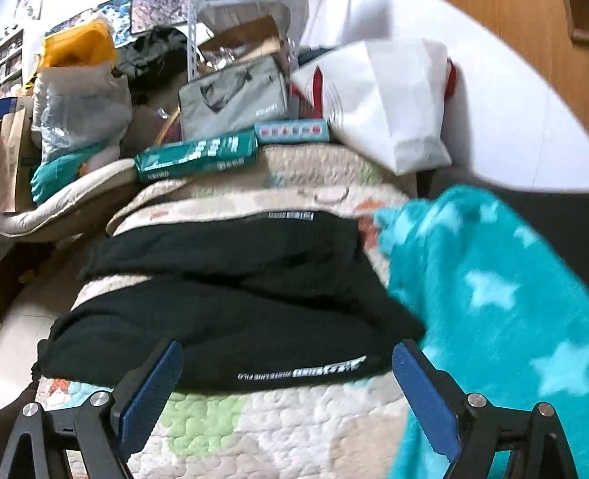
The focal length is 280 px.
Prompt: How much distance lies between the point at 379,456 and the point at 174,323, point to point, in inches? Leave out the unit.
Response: 10.8

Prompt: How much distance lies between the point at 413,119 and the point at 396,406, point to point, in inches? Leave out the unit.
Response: 22.3

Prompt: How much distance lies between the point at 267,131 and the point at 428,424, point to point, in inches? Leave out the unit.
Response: 30.9

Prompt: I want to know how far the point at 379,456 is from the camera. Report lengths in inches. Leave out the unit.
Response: 7.3

